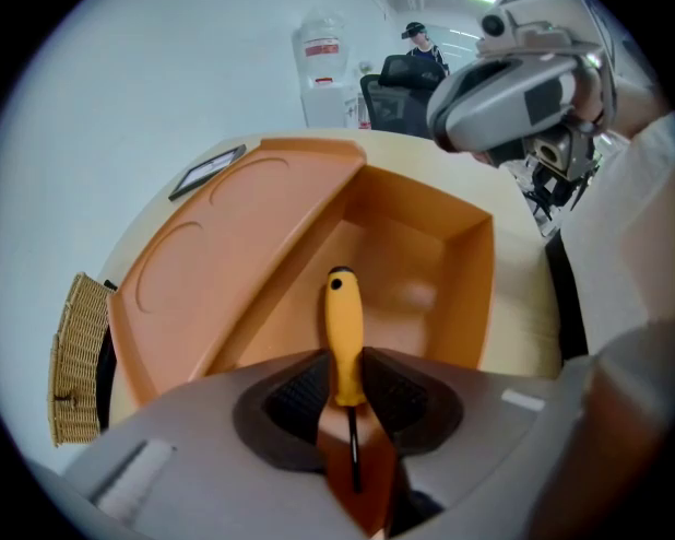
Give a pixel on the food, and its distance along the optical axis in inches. No food visible.
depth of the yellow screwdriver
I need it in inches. 4.0 inches.
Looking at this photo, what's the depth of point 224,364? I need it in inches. 3.8 inches.
